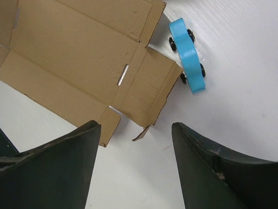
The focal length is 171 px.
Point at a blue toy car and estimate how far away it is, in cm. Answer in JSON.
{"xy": [188, 54], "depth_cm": 15.7}
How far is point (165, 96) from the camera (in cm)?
20.0
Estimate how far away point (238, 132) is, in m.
0.194
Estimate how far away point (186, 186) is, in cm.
10.5
